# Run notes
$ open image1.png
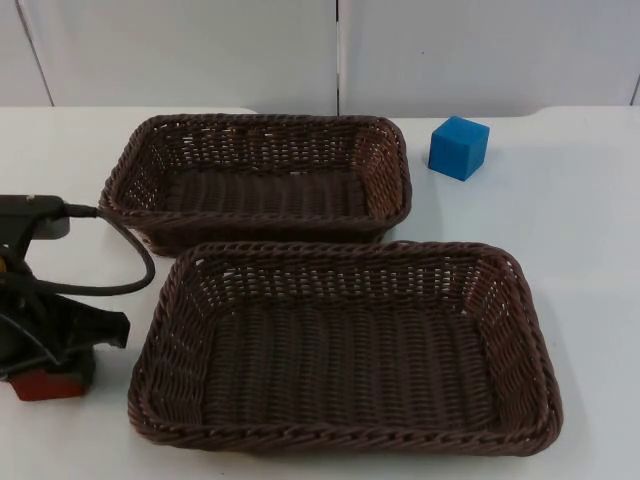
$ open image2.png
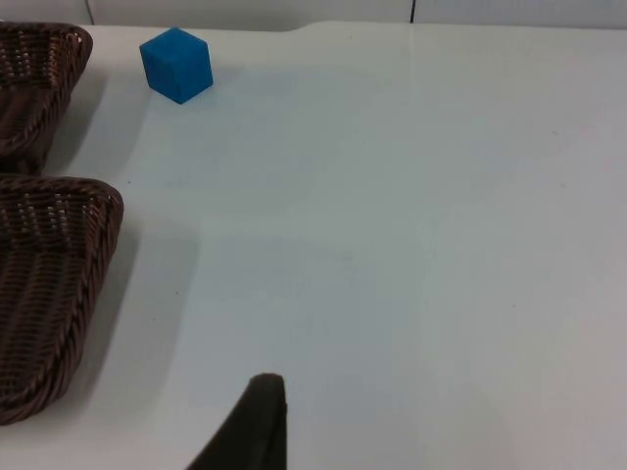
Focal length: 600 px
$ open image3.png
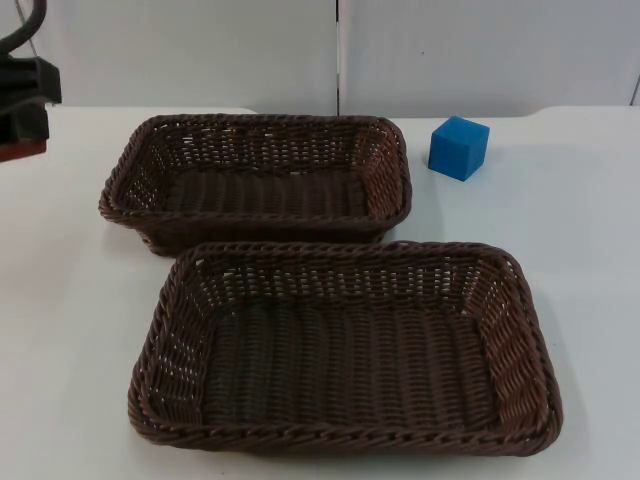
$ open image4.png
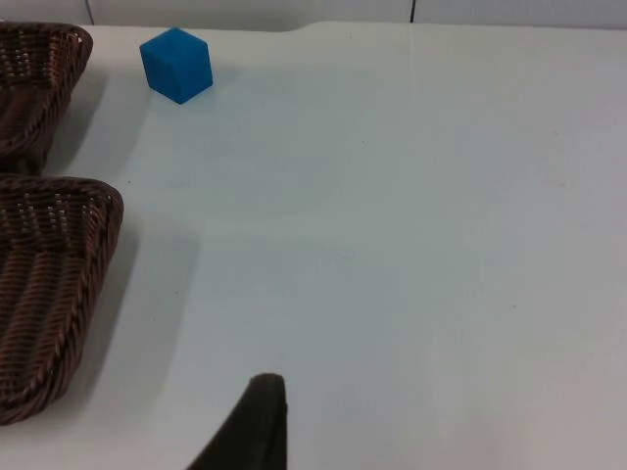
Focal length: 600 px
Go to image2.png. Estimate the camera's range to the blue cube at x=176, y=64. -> Close to 0.593 metres.
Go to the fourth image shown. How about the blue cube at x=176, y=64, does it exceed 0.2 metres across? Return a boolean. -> false
